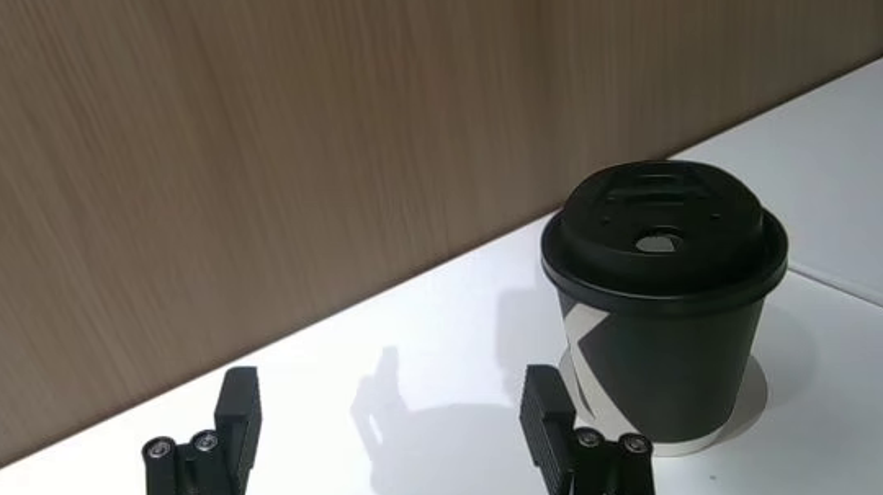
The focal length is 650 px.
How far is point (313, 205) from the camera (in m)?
0.40
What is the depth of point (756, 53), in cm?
53.0
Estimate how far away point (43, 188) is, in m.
0.32
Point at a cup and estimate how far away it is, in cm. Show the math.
Position in the image: (663, 334)
Edge pixels: (541, 264), (756, 332)
Apparent span = √((756 − 541)² + (332 − 264)²) = 225 px
True span ≈ 8.4 cm
Distance from the camera = focal length × true span / apparent span = 650 × 8.4 / 225 = 24.3 cm
